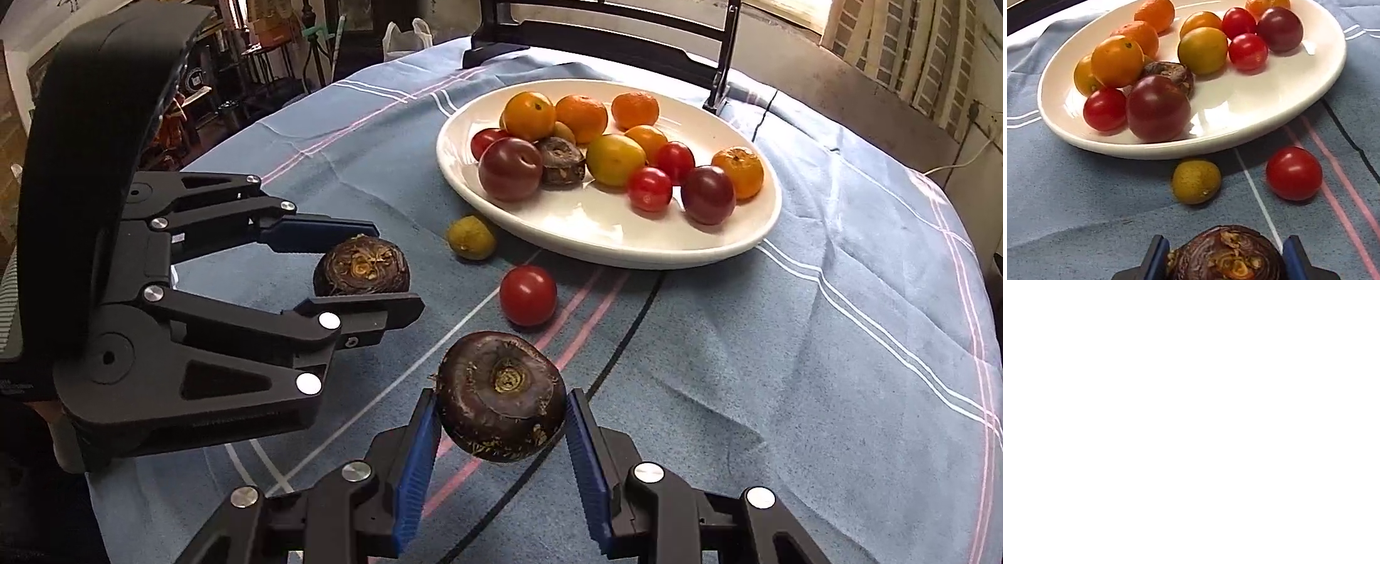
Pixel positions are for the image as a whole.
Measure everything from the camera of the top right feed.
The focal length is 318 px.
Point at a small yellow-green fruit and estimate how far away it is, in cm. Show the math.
Position in the image: (1195, 181)
Opposite edges: (1170, 182), (1221, 182)
Size in the image = 1221 − 1170 = 51 px
Physical size ≈ 2.7 cm
Depth = focal length × physical size / size in the image = 318 × 2.7 / 51 = 16.8 cm
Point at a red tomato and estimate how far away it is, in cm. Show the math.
Position in the image: (1293, 172)
Opposite edges: (1265, 174), (1322, 174)
Size in the image = 1322 − 1265 = 57 px
Physical size ≈ 3.0 cm
Depth = focal length × physical size / size in the image = 318 × 3.0 / 57 = 16.7 cm
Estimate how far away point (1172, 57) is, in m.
0.272
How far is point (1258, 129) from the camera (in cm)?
16.5
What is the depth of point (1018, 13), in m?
0.358
